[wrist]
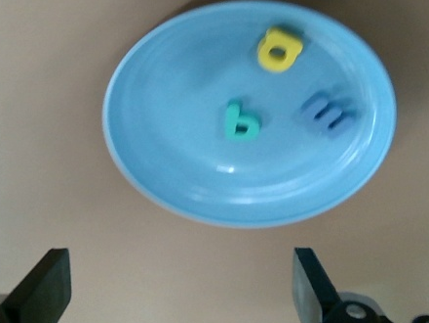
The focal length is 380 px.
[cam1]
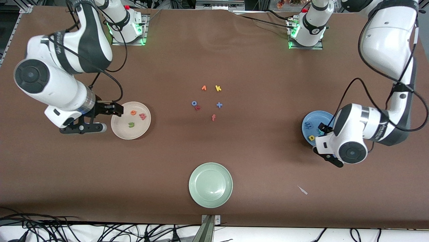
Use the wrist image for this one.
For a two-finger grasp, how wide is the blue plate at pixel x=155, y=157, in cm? 18.9 centimetres
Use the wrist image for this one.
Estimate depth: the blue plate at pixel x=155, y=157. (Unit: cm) 29.3 centimetres
